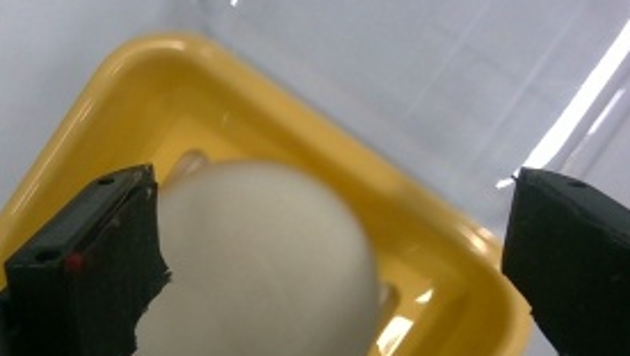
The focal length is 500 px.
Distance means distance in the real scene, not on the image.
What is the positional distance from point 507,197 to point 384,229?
1.76 inches

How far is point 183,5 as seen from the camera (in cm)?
16.0

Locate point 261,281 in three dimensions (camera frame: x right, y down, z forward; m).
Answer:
(-0.013, 0.024, 0.116)

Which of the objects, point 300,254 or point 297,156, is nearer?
point 300,254

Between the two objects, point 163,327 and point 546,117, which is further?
point 546,117

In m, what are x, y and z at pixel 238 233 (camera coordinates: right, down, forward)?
(-0.018, 0.013, 0.117)

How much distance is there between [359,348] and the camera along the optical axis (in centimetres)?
11.8

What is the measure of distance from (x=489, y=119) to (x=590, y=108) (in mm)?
33

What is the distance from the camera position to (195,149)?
153mm

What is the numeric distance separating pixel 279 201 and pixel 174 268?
0.03m

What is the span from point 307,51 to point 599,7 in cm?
9.5

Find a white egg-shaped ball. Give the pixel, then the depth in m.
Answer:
[261,286], 0.116 m

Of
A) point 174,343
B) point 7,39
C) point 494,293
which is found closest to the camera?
point 174,343

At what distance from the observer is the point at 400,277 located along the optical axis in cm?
16.0

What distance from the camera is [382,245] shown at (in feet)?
0.52

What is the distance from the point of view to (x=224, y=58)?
127mm

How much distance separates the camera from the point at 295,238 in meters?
0.12

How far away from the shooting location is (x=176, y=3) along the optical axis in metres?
0.16

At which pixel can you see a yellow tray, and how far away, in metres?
(90, 138), 0.130 metres
